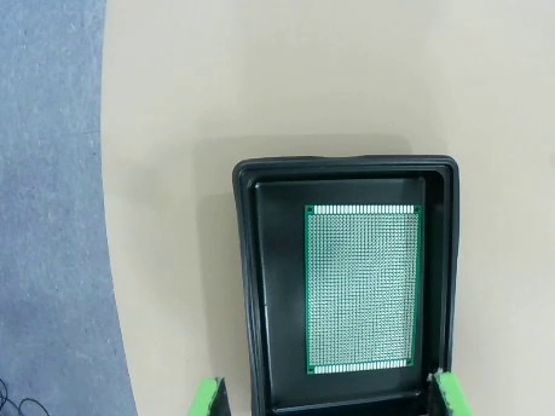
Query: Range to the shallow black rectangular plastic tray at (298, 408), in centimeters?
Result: 30.6 centimeters
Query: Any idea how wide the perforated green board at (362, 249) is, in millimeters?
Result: 79 millimeters
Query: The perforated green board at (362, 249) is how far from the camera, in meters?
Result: 0.291 meters
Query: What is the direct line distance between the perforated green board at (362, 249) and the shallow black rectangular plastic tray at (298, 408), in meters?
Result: 0.125 meters
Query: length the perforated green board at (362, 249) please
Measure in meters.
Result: 0.118 meters
